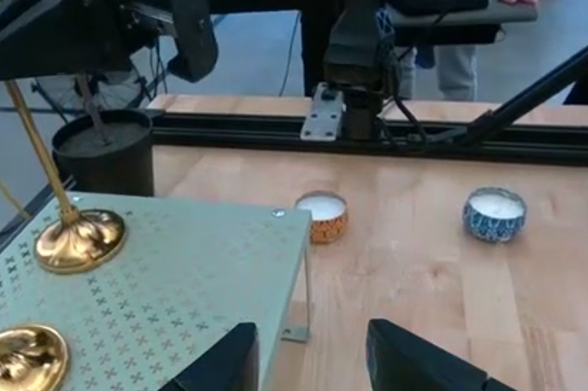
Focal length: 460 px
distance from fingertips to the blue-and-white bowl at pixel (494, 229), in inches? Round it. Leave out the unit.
17

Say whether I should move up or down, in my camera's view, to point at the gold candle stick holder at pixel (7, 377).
down

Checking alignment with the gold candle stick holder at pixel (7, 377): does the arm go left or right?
left

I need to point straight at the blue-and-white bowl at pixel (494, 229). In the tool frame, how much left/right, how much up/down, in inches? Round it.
right: 9, then down: 3

